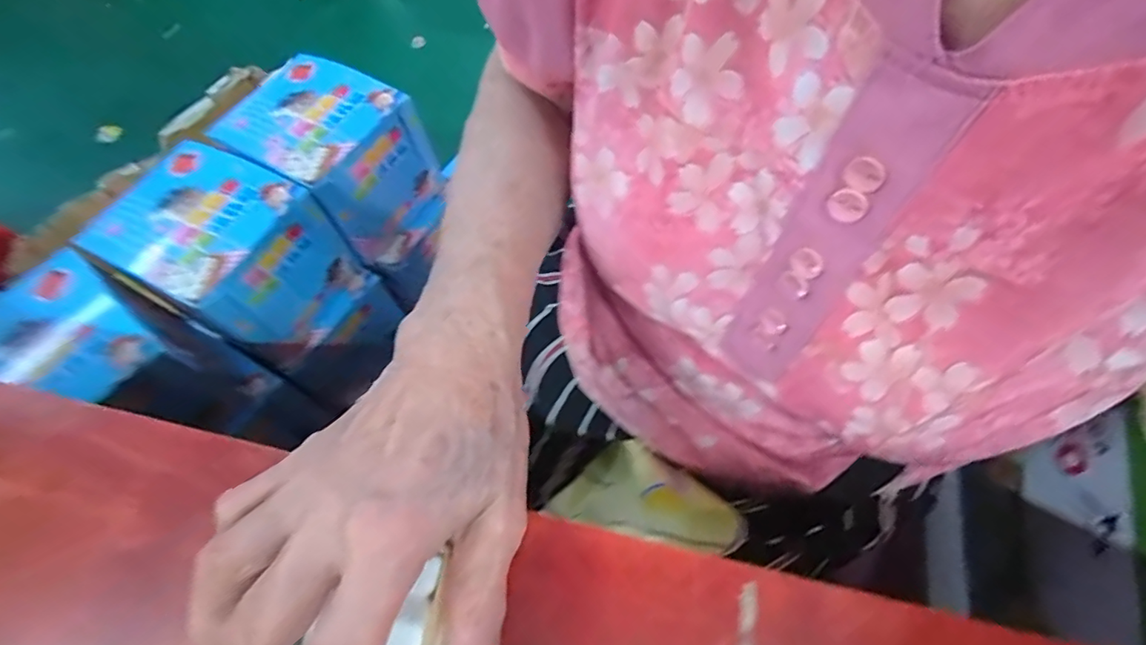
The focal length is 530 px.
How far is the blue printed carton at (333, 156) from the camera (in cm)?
60.7
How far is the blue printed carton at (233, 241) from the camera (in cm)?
55.0
